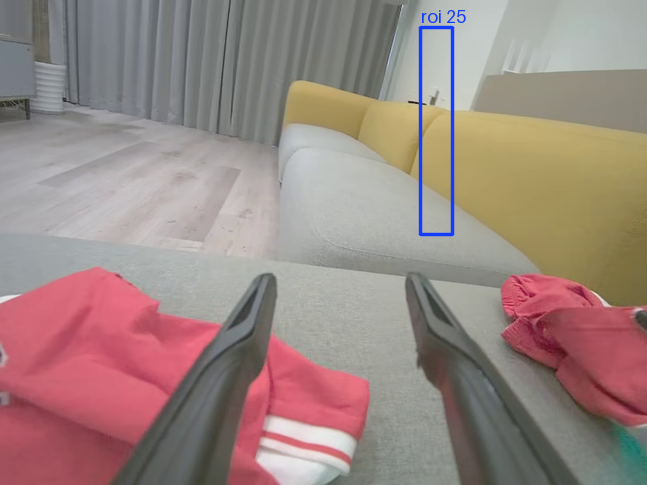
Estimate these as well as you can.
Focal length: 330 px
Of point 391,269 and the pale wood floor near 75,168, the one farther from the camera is the pale wood floor near 75,168.
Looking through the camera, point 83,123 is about 2.43 metres away.
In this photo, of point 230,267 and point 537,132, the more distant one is point 537,132.
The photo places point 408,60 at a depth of 2.73 metres.
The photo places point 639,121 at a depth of 0.89 metres.
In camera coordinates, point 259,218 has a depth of 1.50 metres.
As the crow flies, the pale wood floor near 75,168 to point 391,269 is 1.66 metres.
